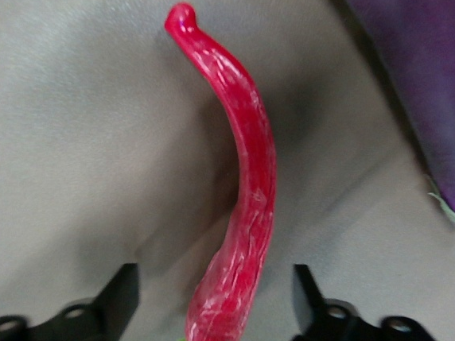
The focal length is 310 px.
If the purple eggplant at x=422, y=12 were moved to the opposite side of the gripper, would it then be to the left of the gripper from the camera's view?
yes
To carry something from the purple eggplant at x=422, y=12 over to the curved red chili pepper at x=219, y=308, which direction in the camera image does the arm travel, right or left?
left
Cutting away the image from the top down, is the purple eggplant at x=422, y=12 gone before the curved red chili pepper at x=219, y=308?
yes
